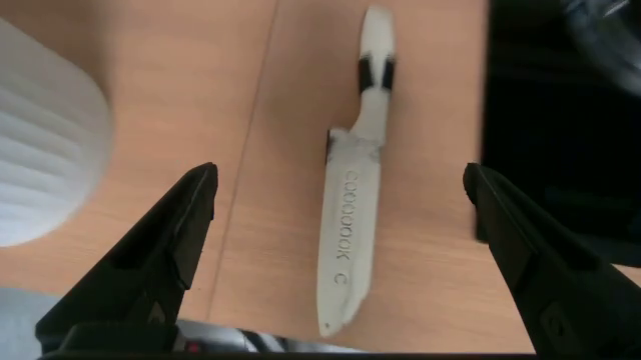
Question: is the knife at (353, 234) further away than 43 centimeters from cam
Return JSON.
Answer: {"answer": false}

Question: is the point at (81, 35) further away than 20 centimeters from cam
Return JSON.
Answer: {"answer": true}

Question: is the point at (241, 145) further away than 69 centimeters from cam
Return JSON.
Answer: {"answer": false}

